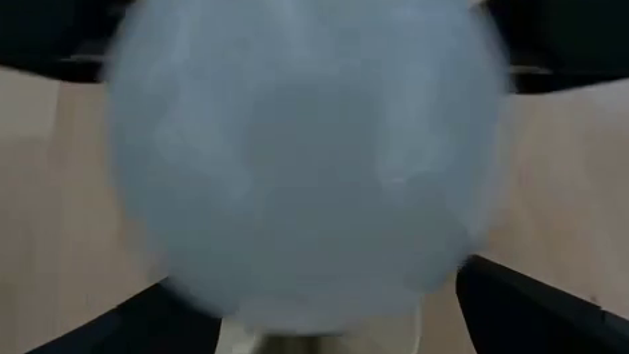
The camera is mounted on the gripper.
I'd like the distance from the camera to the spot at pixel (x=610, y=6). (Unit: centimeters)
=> 11.4 centimeters
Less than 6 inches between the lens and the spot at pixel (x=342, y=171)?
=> Yes
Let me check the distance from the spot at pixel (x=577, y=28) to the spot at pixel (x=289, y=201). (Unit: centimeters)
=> 9.4 centimeters
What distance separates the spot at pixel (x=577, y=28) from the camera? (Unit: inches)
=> 4.5 inches
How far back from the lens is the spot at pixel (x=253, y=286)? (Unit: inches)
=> 2.8 inches
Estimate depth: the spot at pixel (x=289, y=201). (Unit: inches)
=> 2.7 inches
